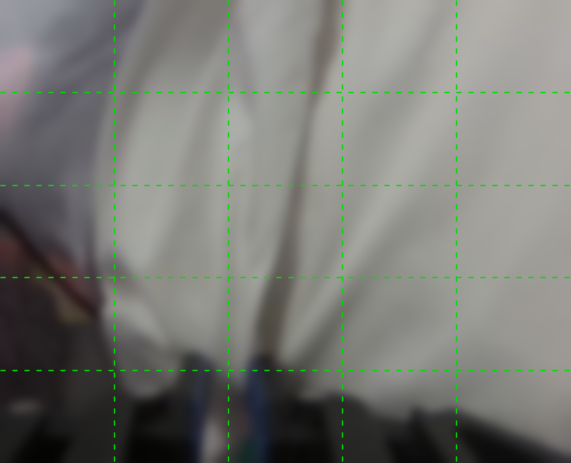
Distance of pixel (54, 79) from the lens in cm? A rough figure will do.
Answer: About 26 centimeters
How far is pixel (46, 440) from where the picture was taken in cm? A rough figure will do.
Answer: About 7 centimeters
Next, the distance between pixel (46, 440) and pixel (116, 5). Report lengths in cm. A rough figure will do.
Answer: About 23 centimeters
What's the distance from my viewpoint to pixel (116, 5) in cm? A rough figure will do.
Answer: About 25 centimeters
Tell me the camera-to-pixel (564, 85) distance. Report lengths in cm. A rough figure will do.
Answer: About 13 centimeters
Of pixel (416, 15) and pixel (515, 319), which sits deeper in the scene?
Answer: Pixel (416, 15)
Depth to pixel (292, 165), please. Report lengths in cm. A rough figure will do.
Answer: About 17 centimeters
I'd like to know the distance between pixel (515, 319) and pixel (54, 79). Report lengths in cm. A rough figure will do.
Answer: About 24 centimeters
